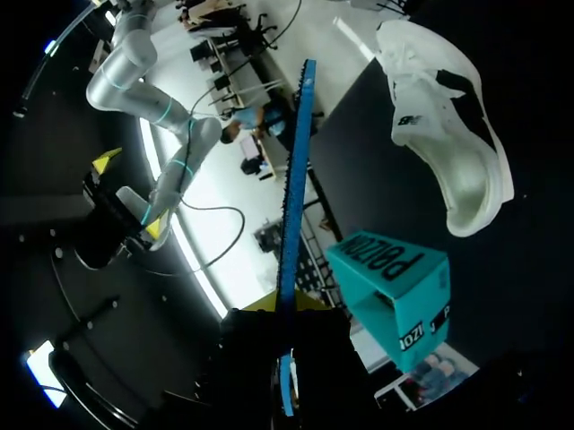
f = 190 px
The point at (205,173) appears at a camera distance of 299.0 cm.
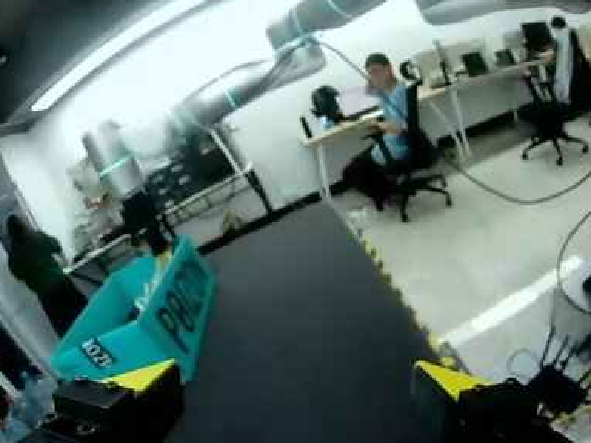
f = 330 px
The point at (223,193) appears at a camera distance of 340.2 cm.
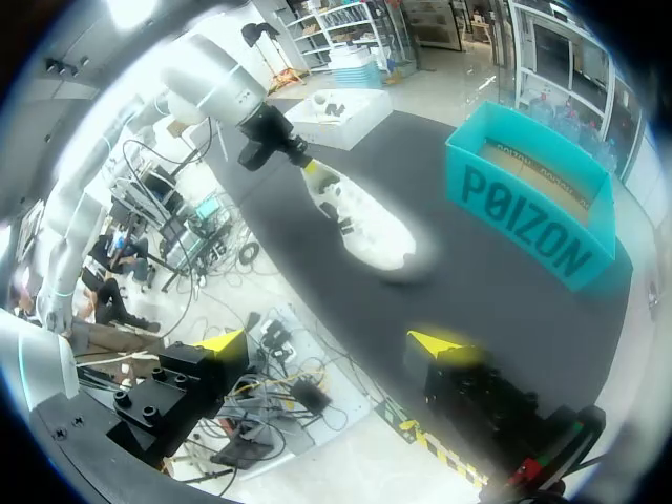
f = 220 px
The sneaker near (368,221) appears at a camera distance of 37.3 cm.
